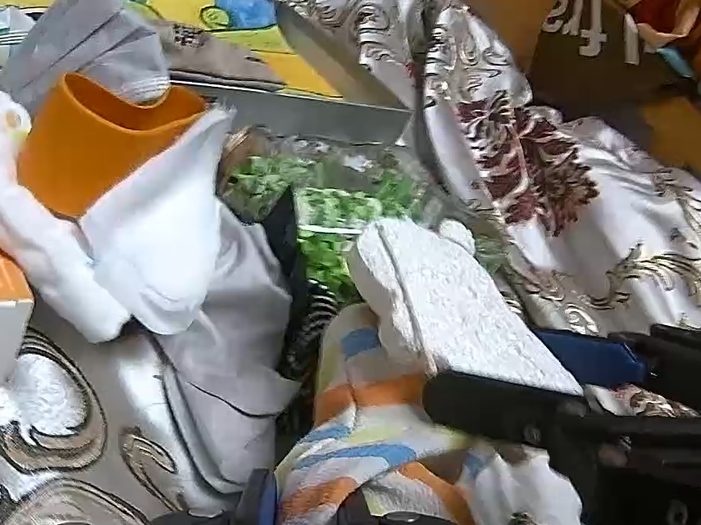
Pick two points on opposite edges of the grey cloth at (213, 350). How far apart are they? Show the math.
Real size ≈ 4.8 cm
Opposite edges: (165, 355), (281, 344)
Apparent size = √((281 − 165)² + (355 − 344)²) = 117 px
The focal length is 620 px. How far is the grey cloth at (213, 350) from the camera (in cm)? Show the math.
Depth = focal length × real size ÷ apparent size = 620 × 4.8 ÷ 117 = 25.4 cm
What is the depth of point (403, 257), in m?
0.211
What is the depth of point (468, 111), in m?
0.538
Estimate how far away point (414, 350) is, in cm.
18.4
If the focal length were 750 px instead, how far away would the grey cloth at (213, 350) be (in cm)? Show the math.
Depth = focal length × real size ÷ apparent size = 750 × 4.8 ÷ 117 = 30.8 cm
